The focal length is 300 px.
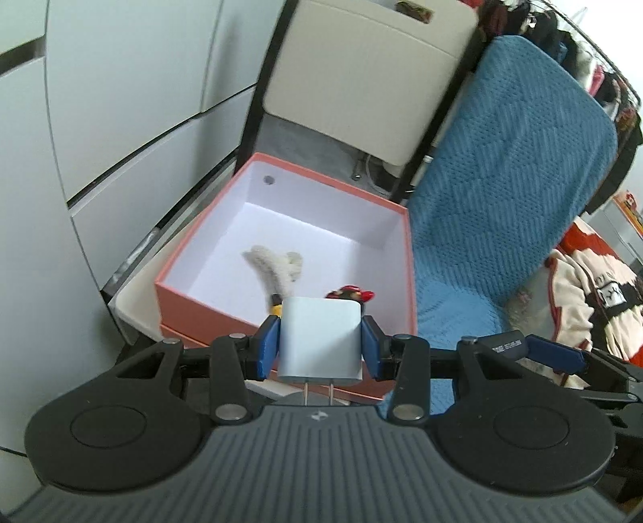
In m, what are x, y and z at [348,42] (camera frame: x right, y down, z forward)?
(0.046, -0.367, 0.432)

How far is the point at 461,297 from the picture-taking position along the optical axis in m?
0.623

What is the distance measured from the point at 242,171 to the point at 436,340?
18.19 inches

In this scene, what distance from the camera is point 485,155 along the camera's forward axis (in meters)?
0.474

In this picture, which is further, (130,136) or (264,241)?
(264,241)

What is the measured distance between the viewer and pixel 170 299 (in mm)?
301

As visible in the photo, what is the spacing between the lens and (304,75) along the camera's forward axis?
1.581 ft

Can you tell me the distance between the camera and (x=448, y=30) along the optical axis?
376 millimetres

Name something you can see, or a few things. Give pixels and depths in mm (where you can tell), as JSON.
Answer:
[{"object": "white charger plug", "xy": [319, 338], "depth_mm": 140}, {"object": "open pink box", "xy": [221, 311]}, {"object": "fluffy white brush", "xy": [277, 265], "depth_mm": 473}]

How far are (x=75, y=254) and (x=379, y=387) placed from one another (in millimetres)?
487

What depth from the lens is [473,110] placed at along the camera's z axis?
42.9 cm

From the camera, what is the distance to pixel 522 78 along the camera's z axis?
37.6 centimetres

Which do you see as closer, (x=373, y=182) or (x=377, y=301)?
(x=377, y=301)

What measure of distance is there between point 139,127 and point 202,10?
23.5 cm

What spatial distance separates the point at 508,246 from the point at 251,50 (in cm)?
75.9

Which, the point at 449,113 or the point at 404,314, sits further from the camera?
the point at 449,113

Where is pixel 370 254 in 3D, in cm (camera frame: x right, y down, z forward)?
(10.0, 0.3, 61.8)

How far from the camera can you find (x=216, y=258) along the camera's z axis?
491 mm
